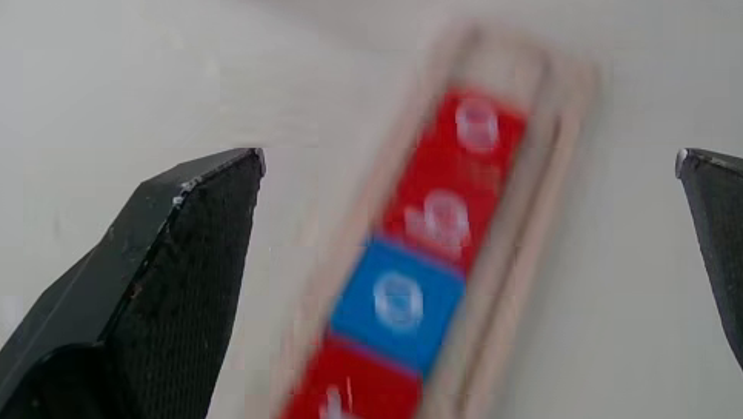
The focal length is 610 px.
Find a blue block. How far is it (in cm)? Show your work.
Pixel: (397, 301)
Endpoints: (348, 282), (447, 327)
Size in pixels = sqrt((447 - 348)^2 + (327 - 282)^2) = 109 px
Real size ≈ 3.1 cm
Depth = focal length * real size / size in pixels = 610 * 3.1 / 109 = 17.3 cm
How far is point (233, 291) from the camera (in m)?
0.088
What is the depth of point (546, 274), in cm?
19.2
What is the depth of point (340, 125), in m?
0.217
